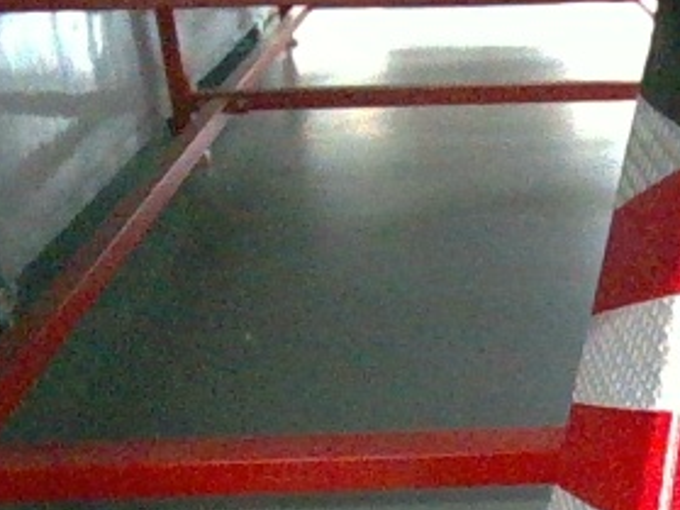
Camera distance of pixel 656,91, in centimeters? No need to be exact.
The camera is 50 cm from pixel 656,91.
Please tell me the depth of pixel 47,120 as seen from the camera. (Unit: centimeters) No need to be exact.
It's roughly 166 cm from the lens.
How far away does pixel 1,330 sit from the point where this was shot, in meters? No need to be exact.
The depth is 1.47 m.
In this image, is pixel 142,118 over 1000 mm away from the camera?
yes
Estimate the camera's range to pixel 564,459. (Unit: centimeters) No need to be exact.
It's about 62 cm away.
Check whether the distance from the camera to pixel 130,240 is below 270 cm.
yes
